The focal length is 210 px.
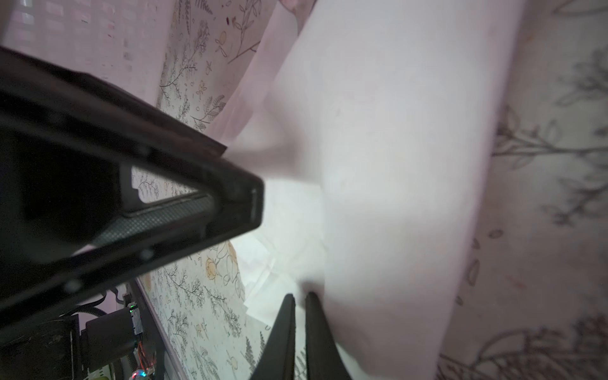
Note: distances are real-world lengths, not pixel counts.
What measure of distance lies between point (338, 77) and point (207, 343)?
0.726 feet

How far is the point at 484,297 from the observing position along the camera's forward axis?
0.191 ft

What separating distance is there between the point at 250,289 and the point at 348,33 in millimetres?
134

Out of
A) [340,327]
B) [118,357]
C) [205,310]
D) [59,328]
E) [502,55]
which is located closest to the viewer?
[502,55]

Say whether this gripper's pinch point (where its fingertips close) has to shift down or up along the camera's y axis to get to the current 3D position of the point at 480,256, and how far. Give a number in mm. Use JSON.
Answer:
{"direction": "up", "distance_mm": 32}

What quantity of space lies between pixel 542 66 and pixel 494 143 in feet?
0.057

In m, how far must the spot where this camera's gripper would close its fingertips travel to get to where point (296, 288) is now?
0.012

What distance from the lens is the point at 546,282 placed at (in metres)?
0.051

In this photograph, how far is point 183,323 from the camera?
0.745ft

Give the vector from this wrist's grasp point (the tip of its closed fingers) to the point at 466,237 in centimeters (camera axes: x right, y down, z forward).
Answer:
(4.8, -3.7, -3.5)

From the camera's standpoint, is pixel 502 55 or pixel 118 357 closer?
pixel 502 55

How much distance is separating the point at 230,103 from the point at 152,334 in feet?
1.072

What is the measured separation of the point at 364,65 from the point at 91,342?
0.449 m

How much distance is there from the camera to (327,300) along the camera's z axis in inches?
3.55

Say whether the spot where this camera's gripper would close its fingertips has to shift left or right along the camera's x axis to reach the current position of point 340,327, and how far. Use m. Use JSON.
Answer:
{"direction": "right", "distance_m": 0.017}

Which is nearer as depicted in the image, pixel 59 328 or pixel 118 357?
pixel 59 328

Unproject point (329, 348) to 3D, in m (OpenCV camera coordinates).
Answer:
(0.009, 0.046, 0.064)

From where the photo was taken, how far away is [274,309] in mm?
119

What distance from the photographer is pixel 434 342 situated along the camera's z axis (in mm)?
67

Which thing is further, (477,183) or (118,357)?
(118,357)

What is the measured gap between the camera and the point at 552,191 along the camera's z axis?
0.049 meters

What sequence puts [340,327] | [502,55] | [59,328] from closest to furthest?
[502,55] < [340,327] < [59,328]

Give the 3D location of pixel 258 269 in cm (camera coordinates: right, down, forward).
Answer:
(-2.6, 4.8, 12.9)

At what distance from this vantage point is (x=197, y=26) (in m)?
0.170

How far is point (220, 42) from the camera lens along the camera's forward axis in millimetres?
147

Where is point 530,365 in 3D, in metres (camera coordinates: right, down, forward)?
(0.057, 0.042, 0.053)

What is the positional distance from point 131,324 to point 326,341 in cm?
40.2
